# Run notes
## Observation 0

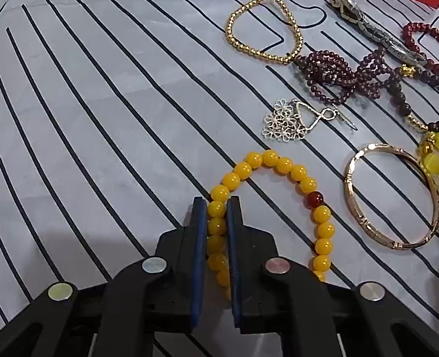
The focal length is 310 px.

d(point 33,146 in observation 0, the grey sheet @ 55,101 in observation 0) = 0.029 metres
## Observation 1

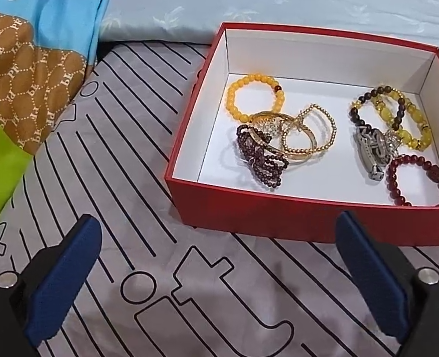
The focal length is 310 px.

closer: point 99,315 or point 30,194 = point 99,315
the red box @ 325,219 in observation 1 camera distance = 0.180 metres
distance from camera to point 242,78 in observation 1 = 0.309 metres
